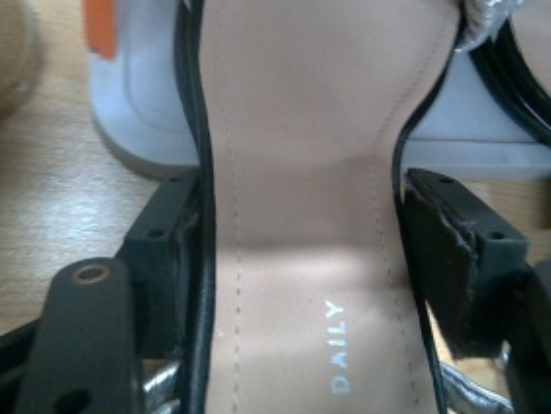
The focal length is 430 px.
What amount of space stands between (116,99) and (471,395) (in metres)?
0.107

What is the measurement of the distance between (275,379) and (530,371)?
4.2 centimetres

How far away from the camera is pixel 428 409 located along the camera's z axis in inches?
2.94

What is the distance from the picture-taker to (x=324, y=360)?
0.077 meters

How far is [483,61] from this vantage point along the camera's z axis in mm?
153

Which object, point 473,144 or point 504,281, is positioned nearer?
point 504,281

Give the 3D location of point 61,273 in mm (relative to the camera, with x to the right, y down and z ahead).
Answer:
(-36, 11, 71)

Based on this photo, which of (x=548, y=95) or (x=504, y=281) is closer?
(x=504, y=281)

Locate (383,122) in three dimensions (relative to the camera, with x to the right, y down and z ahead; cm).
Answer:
(2.5, -2.0, 10.0)

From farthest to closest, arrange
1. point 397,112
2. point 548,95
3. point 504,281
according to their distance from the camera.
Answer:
1. point 548,95
2. point 397,112
3. point 504,281

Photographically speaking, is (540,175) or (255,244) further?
(540,175)

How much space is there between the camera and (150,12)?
0.400 feet

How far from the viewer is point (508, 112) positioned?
0.152 metres

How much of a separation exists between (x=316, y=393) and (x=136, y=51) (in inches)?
3.88

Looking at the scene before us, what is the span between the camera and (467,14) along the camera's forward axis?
0.117 metres

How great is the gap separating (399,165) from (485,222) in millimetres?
26

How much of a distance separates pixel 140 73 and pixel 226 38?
0.106 ft

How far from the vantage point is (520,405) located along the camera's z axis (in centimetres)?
6.9

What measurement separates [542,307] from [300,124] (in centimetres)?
5.8

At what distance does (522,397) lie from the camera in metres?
0.068

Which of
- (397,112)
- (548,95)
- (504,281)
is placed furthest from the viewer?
(548,95)

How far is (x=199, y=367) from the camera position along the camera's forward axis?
73 millimetres

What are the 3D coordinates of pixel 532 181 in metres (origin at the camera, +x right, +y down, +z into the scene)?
(0.100, -0.010, 0.164)
